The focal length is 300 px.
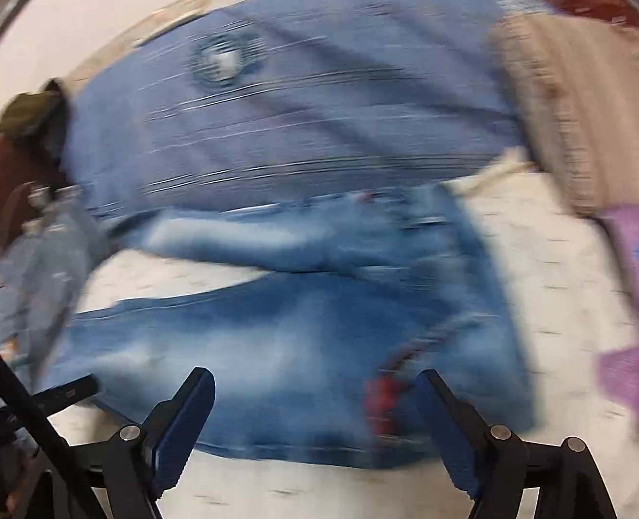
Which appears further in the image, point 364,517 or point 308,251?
point 308,251

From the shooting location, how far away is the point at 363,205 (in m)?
0.41

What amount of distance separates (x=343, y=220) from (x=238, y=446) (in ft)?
0.96

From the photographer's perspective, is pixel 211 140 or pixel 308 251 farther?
pixel 211 140

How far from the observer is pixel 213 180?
508 millimetres

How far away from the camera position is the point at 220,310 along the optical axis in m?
0.32

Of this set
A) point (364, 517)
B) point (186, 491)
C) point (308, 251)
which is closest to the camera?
point (364, 517)

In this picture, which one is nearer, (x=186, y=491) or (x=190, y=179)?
(x=186, y=491)

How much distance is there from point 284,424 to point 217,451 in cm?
6.6

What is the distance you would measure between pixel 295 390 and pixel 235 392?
60 mm

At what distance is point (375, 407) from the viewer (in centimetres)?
20.2

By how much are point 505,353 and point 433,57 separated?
406 mm

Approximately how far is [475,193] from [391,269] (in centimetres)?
19.5

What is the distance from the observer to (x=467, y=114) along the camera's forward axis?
0.36m

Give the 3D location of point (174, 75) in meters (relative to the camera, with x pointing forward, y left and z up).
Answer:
(0.454, 0.276, 0.368)

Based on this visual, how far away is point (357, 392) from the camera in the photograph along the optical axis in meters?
0.21

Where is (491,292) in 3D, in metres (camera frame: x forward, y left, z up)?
(0.252, -0.165, -0.028)

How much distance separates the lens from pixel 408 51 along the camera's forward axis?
35.8cm

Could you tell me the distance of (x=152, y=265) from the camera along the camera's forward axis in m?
0.45

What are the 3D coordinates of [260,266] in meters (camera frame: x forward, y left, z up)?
(0.374, 0.074, -0.009)

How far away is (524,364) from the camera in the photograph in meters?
0.20

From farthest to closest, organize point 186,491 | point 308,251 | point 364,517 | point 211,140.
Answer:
point 211,140
point 308,251
point 186,491
point 364,517

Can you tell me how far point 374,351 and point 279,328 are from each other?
97 mm
